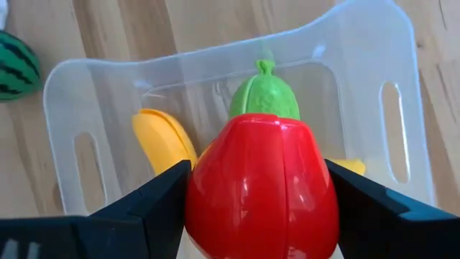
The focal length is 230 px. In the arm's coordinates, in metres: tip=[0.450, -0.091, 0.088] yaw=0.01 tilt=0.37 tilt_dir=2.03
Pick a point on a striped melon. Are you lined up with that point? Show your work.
Striped melon: pixel (19, 65)
Where the gripper would land: (255, 170)
Error right in the image ≈ -0.201 m
Error up in the image ≈ 0.072 m
Image right, in the arm's axes = (cos(yaw), sin(yaw)) = (cos(0.01), sin(0.01)) = (1.000, 0.010)
Image up, in the arm's axes = (-sin(yaw), cos(yaw)) = (-0.010, 1.000)
Move = error right * image right + error up * image up = -0.201 * (1.000, 0.010) + 0.072 * (-0.010, 1.000) = (-0.202, 0.070) m
Goal = tip + move = (0.450, -0.091) + (-0.202, 0.070) = (0.248, -0.021) m
Distance to move = sqrt((-0.202)^2 + 0.070^2) = 0.214 m
Lined up (within 0.02 m)? 0.214 >= 0.02, so no
